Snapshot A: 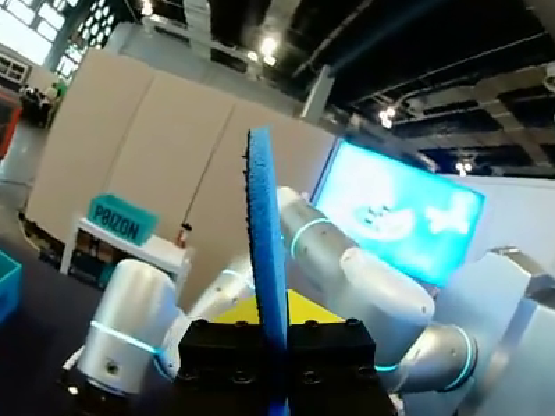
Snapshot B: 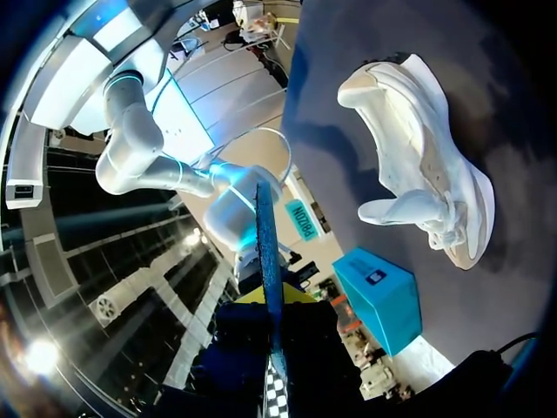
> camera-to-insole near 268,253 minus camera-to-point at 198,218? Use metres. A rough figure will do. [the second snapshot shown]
-2.1 metres
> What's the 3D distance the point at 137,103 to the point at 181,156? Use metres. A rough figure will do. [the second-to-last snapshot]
0.6 metres
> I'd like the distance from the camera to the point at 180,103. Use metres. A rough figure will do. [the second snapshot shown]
1.4 metres
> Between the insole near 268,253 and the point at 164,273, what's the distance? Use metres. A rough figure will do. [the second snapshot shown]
5.9 metres
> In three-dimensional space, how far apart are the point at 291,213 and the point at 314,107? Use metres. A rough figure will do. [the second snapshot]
1.4 metres
